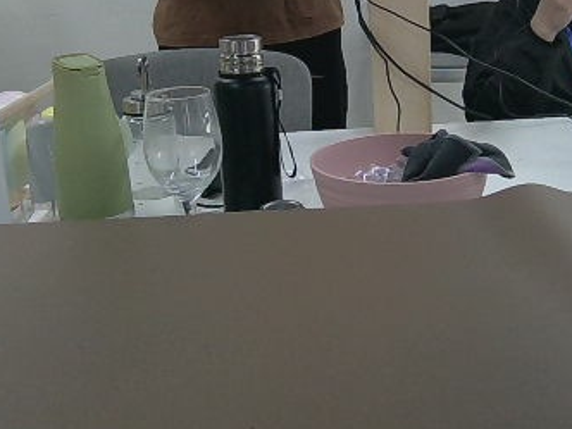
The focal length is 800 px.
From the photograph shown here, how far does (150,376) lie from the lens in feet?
1.54

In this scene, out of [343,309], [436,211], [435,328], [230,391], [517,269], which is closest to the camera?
[230,391]

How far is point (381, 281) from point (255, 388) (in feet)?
0.48

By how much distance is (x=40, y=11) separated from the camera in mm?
2552

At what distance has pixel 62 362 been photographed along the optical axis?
49.2 centimetres

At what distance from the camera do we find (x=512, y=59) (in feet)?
4.79

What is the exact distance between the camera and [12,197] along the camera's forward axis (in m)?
0.87

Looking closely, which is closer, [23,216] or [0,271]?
[0,271]

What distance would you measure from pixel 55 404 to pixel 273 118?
0.51 m

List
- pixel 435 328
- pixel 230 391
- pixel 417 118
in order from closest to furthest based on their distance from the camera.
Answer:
pixel 230 391 < pixel 435 328 < pixel 417 118

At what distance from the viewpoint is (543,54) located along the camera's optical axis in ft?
4.71

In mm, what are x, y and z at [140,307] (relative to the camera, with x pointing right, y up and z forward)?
(-97, -61, 549)

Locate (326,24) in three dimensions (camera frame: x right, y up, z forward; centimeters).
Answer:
(8.3, 39.4, 163.8)

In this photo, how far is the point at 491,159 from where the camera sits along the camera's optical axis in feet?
2.61

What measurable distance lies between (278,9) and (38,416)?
1261 millimetres

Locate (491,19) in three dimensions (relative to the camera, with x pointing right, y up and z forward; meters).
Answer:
(0.408, 0.385, 1.542)

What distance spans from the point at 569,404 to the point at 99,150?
1.628 ft

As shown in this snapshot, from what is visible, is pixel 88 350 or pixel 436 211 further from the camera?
pixel 436 211

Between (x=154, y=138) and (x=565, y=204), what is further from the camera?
(x=154, y=138)

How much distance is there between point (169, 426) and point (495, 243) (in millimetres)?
297

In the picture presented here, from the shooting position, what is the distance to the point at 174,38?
1.61 metres

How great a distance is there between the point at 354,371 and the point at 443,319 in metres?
0.08

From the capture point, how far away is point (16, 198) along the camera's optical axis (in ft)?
2.90
